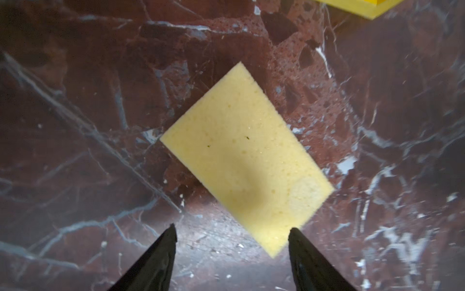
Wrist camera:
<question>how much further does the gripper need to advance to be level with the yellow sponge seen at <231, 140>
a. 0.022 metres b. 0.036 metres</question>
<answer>b.</answer>
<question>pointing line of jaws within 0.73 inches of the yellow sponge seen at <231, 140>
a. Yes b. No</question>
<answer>b.</answer>
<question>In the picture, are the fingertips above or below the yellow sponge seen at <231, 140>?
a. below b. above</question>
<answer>a.</answer>
